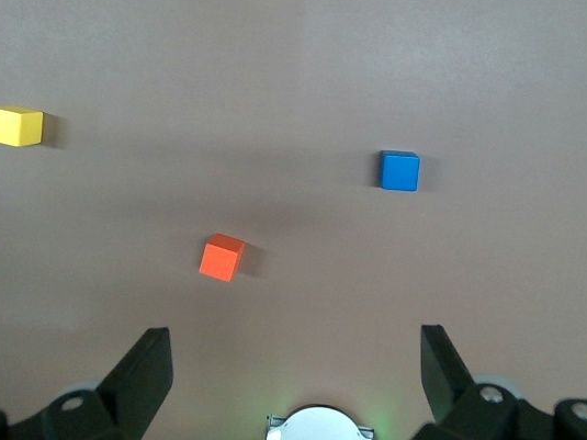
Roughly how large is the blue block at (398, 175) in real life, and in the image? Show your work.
Real size: about 5.4 cm
Edge pixels: (398, 190), (400, 152)
Apparent size = sqrt((400 - 398)^2 + (190 - 152)^2) = 38 px
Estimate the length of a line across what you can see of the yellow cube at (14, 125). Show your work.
Real size: about 5.9 cm
Edge pixels: (14, 106), (14, 146)
Apparent size = 146 - 106 = 40 px
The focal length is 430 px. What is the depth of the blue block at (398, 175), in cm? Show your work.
Distance from the camera = focal length * real size / apparent size = 430 * 5.4 / 38 = 61.1 cm
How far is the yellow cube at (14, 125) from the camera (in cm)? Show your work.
Distance from the camera = focal length * real size / apparent size = 430 * 5.9 / 40 = 63.4 cm
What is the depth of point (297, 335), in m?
0.706
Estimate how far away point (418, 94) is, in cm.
61.8
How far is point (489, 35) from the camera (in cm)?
59.5
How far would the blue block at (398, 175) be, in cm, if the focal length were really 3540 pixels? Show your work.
Distance from the camera = focal length * real size / apparent size = 3540 * 5.4 / 38 = 503.1 cm
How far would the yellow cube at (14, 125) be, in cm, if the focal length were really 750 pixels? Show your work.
Distance from the camera = focal length * real size / apparent size = 750 * 5.9 / 40 = 110.6 cm
